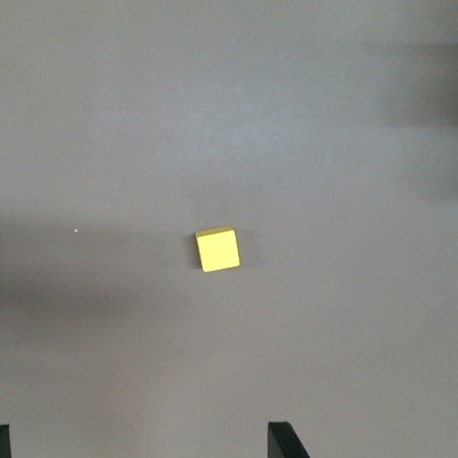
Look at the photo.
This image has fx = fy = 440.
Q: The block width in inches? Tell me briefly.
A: For the block, the width is 2.0 inches.
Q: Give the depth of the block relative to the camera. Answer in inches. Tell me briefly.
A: The block lies at roughly 22.7 inches from the camera.
